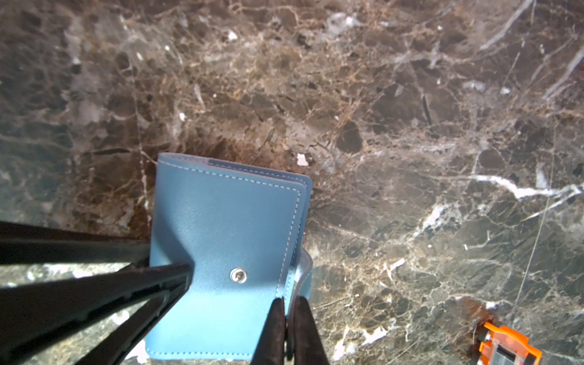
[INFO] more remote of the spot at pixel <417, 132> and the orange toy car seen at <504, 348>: orange toy car seen at <504, 348>
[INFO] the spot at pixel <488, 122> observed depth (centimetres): 14
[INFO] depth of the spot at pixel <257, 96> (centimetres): 11
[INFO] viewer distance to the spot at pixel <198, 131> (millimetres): 111
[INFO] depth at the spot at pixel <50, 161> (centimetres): 10
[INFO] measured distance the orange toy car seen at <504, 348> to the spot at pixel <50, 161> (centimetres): 31
